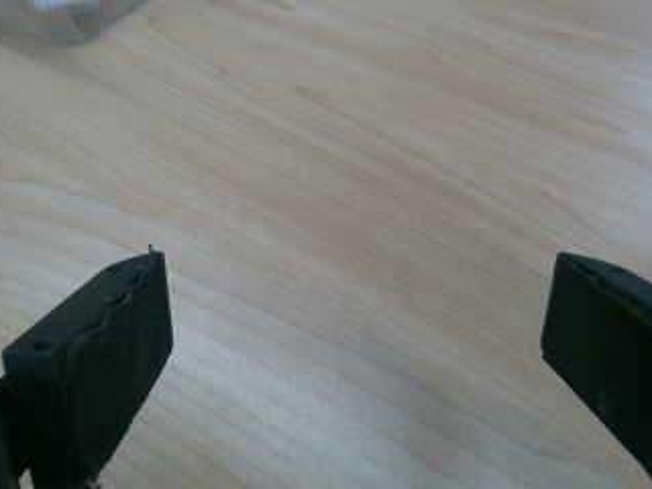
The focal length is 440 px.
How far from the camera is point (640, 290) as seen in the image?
0.076 m

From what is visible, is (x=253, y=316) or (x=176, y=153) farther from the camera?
(x=176, y=153)

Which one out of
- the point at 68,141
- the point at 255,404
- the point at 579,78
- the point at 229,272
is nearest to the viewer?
the point at 255,404

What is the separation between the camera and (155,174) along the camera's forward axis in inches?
6.83

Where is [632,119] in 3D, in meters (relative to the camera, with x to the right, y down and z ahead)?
(0.146, -0.060, 0.212)

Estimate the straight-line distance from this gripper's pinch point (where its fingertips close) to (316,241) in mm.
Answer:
52

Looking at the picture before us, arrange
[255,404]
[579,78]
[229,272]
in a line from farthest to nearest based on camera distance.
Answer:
[579,78]
[229,272]
[255,404]

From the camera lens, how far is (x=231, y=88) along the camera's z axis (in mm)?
202

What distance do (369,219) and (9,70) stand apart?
0.178 metres

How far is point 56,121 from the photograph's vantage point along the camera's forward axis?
0.603ft

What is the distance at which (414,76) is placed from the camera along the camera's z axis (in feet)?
0.708

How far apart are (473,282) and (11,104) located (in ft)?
0.670

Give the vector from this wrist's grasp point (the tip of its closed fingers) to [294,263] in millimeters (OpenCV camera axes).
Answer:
(-18, 0, 45)

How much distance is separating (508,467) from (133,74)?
0.706 feet

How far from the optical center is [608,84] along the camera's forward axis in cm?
22.4

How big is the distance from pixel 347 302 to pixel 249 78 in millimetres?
120

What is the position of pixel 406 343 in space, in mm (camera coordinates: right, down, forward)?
(26, 32, 145)

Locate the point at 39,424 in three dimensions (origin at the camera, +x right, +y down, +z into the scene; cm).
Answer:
(-3.9, 2.5, 6.0)

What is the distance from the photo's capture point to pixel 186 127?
0.187m

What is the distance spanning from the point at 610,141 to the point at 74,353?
0.225m

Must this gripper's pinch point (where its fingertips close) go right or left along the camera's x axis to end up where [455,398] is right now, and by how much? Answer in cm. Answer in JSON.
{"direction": "right", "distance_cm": 3.3}

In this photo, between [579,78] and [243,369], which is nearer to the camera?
[243,369]

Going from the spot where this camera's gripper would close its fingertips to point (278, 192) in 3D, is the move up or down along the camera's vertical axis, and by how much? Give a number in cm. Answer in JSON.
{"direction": "up", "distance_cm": 2.7}

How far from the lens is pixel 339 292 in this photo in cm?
15.3

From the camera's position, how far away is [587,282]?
0.267ft

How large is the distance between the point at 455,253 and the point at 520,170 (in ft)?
0.180

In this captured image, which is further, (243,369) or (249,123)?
(249,123)
